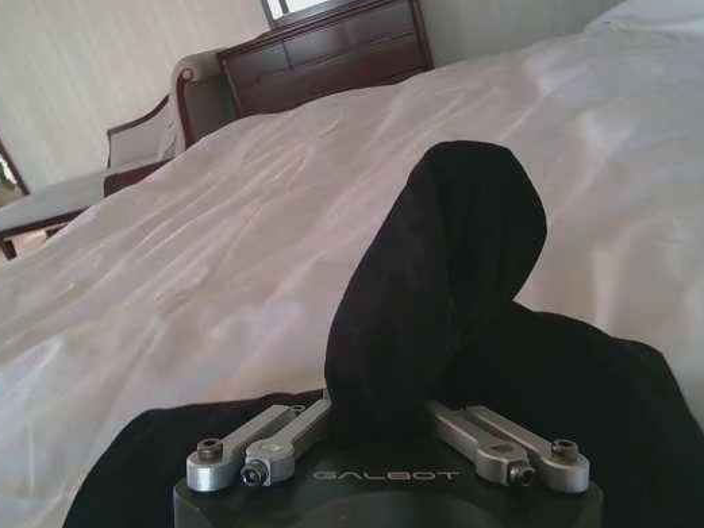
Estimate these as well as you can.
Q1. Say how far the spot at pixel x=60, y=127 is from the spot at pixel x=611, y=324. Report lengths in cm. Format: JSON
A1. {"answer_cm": 439.0}

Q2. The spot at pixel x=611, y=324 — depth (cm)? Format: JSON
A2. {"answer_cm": 30.2}

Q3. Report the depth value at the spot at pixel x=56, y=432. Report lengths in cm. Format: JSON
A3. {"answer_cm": 35.1}

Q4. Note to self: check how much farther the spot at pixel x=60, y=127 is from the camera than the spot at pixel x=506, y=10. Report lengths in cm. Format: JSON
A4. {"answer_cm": 74.3}

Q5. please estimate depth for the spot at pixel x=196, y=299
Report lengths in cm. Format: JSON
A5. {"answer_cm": 47.1}

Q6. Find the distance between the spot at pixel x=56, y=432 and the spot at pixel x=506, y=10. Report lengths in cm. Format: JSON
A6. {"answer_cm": 340.6}

